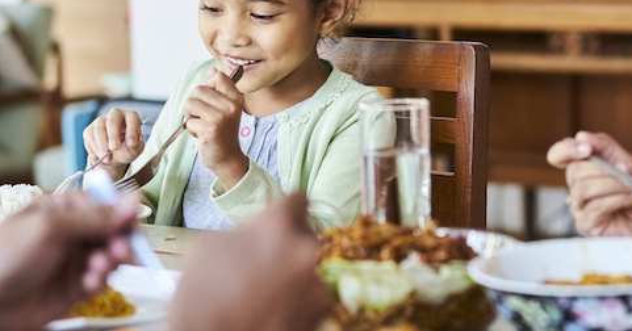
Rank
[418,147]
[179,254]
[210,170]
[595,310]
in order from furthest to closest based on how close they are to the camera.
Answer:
[210,170] → [179,254] → [418,147] → [595,310]

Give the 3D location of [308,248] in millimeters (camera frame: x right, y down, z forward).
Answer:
(-4, 46, 786)

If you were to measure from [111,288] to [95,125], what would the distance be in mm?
634

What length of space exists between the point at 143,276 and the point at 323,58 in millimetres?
726

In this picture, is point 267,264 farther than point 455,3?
No

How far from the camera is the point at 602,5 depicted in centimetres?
412

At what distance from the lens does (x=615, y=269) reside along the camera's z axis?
115 cm

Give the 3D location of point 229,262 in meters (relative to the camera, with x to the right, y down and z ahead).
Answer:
(-0.05, 0.05, 0.77)

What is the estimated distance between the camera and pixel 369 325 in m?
1.10

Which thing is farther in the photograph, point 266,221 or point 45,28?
point 45,28

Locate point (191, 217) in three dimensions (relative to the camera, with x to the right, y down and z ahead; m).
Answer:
(-0.17, 0.07, 2.01)

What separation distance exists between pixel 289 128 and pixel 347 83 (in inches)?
4.1

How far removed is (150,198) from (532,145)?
2741 millimetres

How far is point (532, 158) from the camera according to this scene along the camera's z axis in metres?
4.54

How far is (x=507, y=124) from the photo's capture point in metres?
4.61

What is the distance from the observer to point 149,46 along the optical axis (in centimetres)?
364

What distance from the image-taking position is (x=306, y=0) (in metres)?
1.98

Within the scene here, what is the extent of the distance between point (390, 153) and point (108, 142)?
0.68 meters

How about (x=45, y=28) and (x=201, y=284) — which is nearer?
(x=201, y=284)

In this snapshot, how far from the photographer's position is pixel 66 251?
975mm

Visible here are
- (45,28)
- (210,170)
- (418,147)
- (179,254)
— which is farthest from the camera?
(45,28)

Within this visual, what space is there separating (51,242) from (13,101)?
325 cm

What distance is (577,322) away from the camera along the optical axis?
103 centimetres
